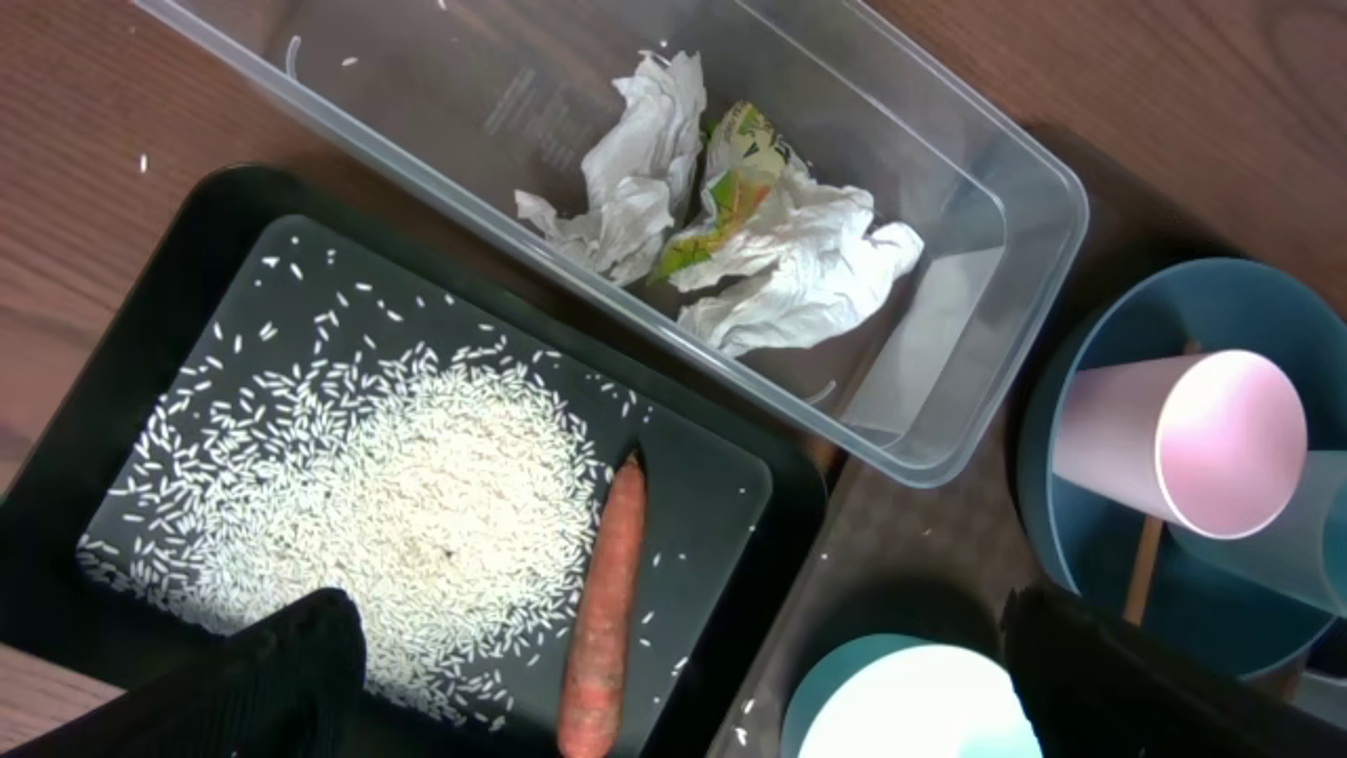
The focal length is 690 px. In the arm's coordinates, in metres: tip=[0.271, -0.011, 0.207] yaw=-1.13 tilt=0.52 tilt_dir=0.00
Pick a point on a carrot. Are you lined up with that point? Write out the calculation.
Carrot: pixel (596, 664)
Going straight down, the gripper lands at: (561, 460)
Error right in the picture ≈ 0.013 m
Error up in the picture ≈ -0.083 m
Picture right, in the arm's axes = (cos(yaw), sin(yaw)) = (cos(-1.13), sin(-1.13)) = (0.427, -0.904)
Picture up, in the arm's axes = (-sin(yaw), cos(yaw)) = (0.904, 0.427)
Move = error right × picture right + error up × picture up = 0.013 × (0.427, -0.904) + (-0.083) × (0.904, 0.427) = (-0.069, -0.047) m
New position = tip + move = (0.271, -0.011) + (-0.069, -0.047) = (0.202, -0.058) m
Distance to move = √((-0.069)² + (-0.047)²) = 0.083 m
Lined up (within 0.02 m)? 0.083 ≥ 0.02, so no
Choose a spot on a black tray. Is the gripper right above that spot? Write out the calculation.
Black tray: pixel (76, 624)
Going straight down, the gripper lands at: (561, 460)
Error right in the picture ≈ -0.181 m
Error up in the picture ≈ -0.058 m
Picture right, in the arm's axes = (cos(yaw), sin(yaw)) = (cos(-1.13), sin(-1.13)) = (0.427, -0.904)
Picture up, in the arm's axes = (-sin(yaw), cos(yaw)) = (0.904, 0.427)
Move = error right × picture right + error up × picture up = -0.181 × (0.427, -0.904) + (-0.058) × (0.904, 0.427) = (-0.130, 0.139) m
New position = tip + move = (0.271, -0.011) + (-0.130, 0.139) = (0.141, 0.128) m
Distance to move = √((-0.130)² + 0.139²) = 0.190 m
Lined up (within 0.02 m)? 0.190 ≥ 0.02, so no
